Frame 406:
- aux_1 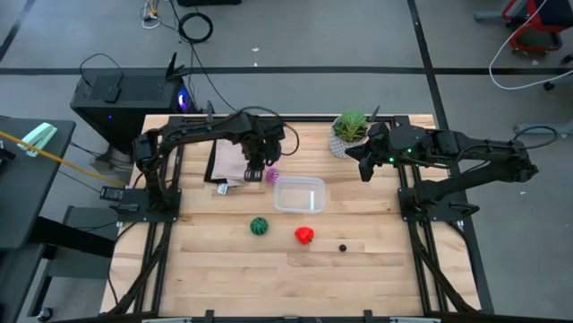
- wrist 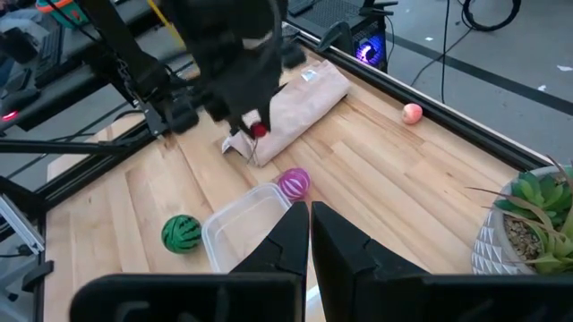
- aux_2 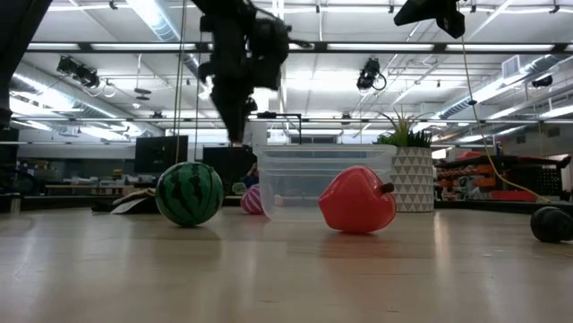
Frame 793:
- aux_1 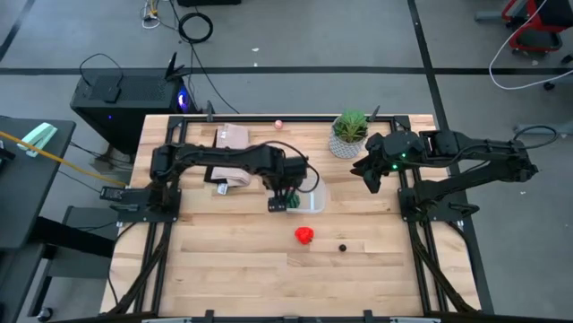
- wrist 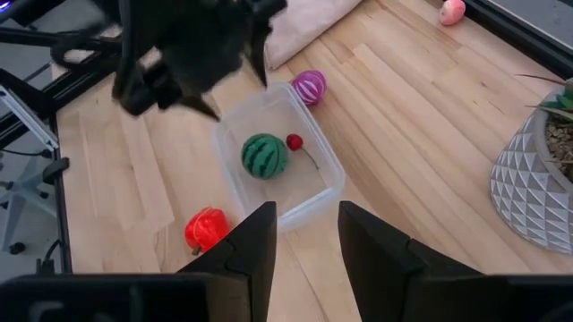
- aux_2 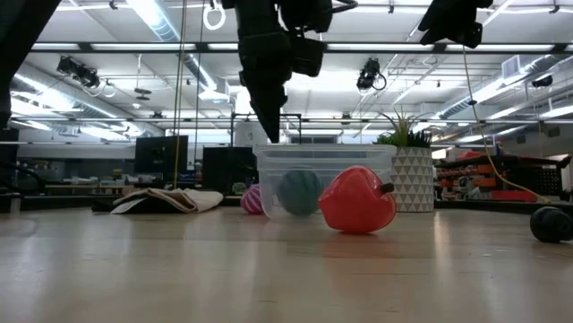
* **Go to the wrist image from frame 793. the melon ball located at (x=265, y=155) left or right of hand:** left
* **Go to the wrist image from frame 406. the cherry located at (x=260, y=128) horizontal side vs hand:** left
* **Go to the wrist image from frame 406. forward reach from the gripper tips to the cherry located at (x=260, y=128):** 29.7 cm
